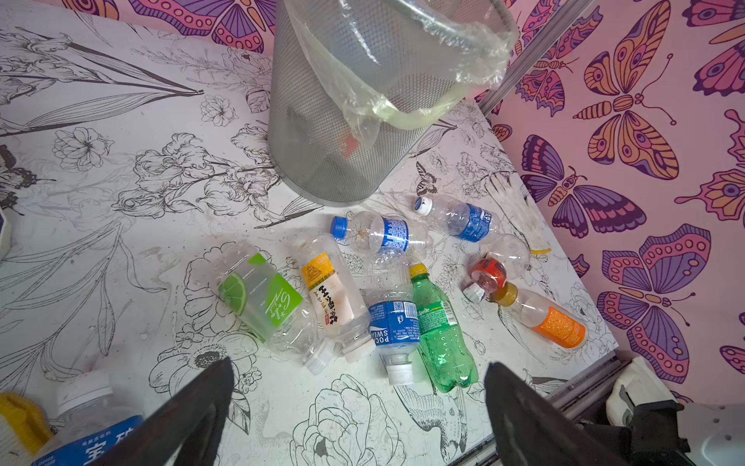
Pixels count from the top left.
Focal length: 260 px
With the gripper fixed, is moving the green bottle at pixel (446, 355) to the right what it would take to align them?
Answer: no
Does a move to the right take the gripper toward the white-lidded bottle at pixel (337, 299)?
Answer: no
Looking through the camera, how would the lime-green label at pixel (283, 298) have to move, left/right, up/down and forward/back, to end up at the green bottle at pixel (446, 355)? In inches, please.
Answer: right: 7.7; down: 3.2; forward: 2.1
